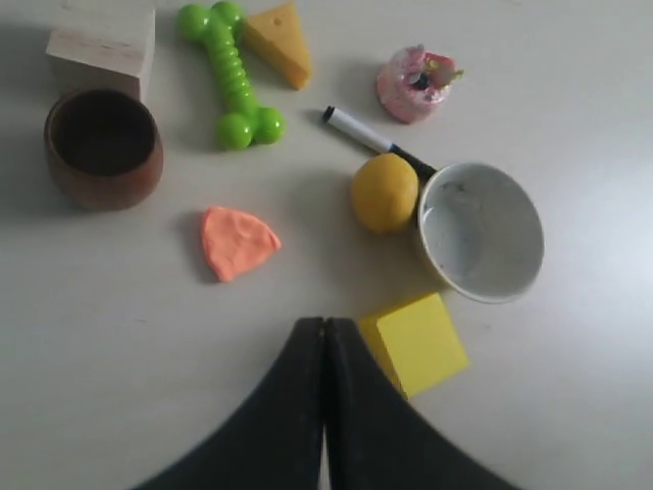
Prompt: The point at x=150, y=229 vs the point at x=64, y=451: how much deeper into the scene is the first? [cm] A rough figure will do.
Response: 5 cm

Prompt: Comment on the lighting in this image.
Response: The lighting is dim and uneven, with a brighter glare on the right side of the surface.

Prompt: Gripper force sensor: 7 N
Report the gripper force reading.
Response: The gripper force reading is 7 N.

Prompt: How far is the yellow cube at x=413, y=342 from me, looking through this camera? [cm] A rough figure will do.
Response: 38 cm

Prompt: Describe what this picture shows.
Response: A dark gripper reaches over a pale surface scattered with small objects, including a green bone-shaped toy, a brown cup, a white bowl, a marker and a yellow block.

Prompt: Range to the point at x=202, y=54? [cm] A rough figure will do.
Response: 45 cm

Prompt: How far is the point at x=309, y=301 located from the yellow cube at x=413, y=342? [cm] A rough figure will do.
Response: 9 cm

